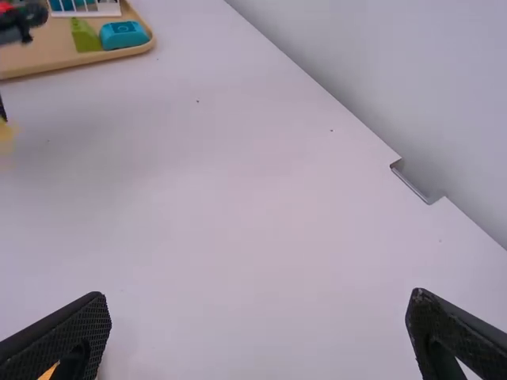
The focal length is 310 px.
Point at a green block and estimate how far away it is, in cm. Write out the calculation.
Location: (87, 41)
Endpoints: (81, 20), (89, 50)
Size in the image = √((89 - 81)² + (50 - 20)²) = 31 px
Actual size ≈ 3.9 cm
Depth = focal length · actual size / size in the image = 310 · 3.9 / 31 = 39.0 cm
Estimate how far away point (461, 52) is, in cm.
31.8
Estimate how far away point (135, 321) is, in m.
0.23
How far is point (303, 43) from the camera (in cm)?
48.8
